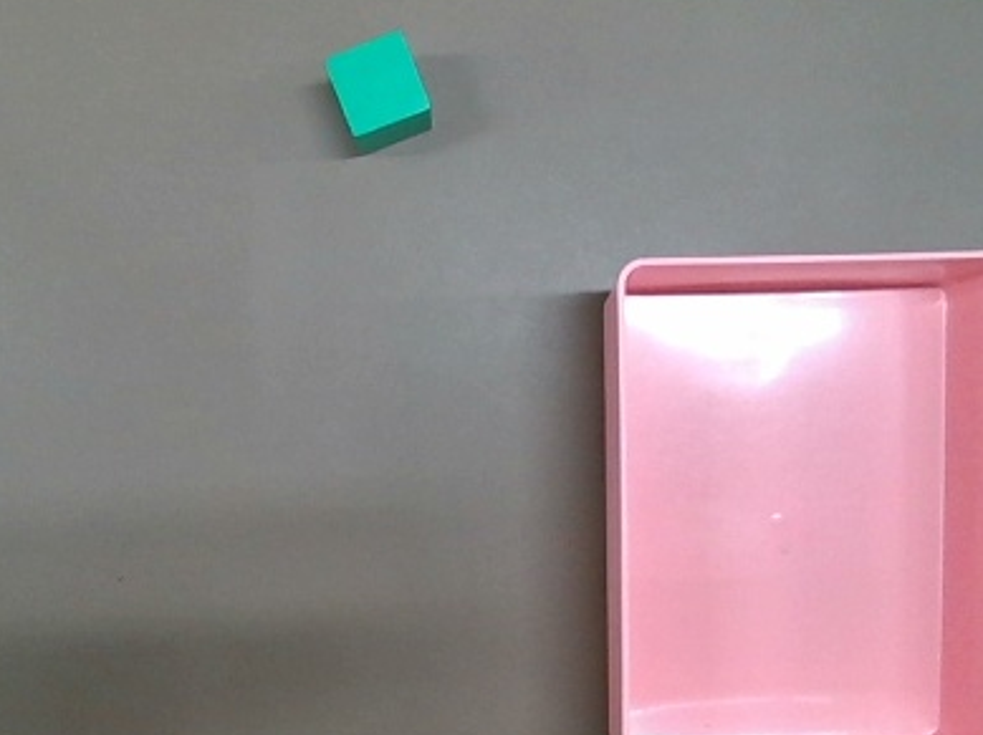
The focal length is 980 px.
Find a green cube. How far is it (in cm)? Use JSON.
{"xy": [377, 82], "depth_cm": 57.5}
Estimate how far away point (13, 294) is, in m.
0.631
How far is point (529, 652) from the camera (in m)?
0.648
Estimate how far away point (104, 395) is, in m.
0.636
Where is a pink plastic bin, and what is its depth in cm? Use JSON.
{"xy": [832, 423], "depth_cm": 63.4}
